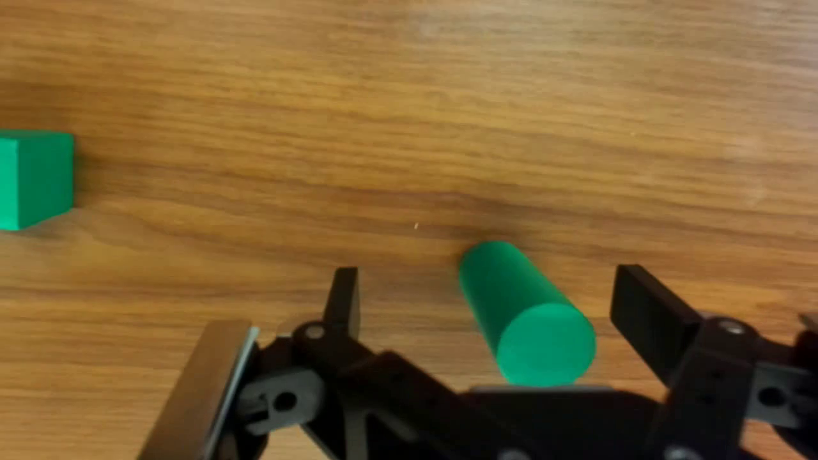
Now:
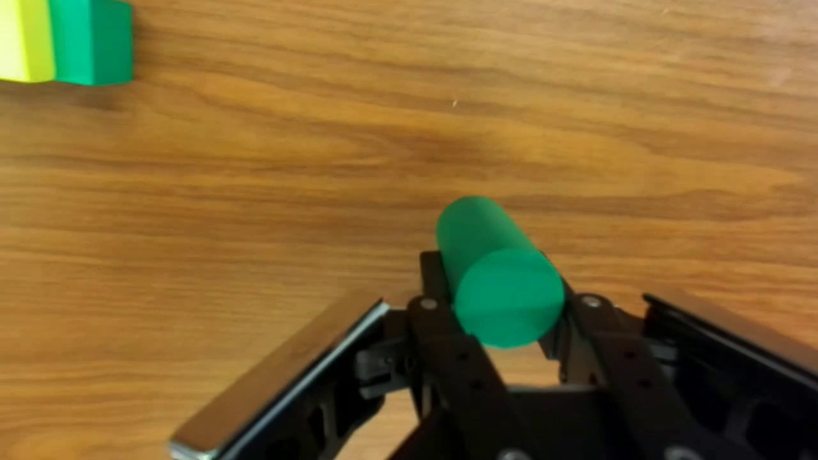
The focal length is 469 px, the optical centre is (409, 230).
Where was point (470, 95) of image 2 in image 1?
[433, 218]
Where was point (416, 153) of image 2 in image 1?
[377, 276]
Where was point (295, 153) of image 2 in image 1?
[247, 278]
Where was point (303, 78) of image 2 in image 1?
[254, 204]
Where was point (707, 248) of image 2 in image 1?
hidden
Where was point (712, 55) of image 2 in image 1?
[683, 176]
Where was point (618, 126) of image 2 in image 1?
[590, 246]
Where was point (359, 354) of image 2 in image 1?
on the gripper
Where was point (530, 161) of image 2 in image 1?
hidden
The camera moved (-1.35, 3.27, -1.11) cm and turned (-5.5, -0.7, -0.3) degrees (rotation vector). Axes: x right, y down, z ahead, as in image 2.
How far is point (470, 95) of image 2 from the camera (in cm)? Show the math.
In image 1: (433, 218)
Lens distortion: small
With the camera's turn undone = (433, 218) rotated by (5.5, 0.7, 0.3) degrees = (439, 173)
Disparity in y = 173 - 95 = 78 px
Pixels from centre = 173 - 230 = -57 px
Depth = (focal length × move down - pixels from centre × move ahead) / disparity = (469 × 3.27 - (-57) × (-1.11)) / 78 = (1533.63 - 63.27) / 78 = 1470.36 / 78 = 18.9 cm
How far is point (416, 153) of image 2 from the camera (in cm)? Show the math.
In image 1: (377, 276)
Lens distortion: small
With the camera's turn undone = (377, 276) rotated by (5.5, 0.7, 0.3) degrees = (383, 231)
Disparity in y = 231 - 153 = 78 px
Pixels from centre = 231 - 230 = 1 px
Depth = (focal length × move down - pixels from centre × move ahead) / disparity = (469 × 3.27 - 1 × (-1.11)) / 78 = (1533.63 - (-1.11)) / 78 = 1534.74 / 78 = 19.7 cm
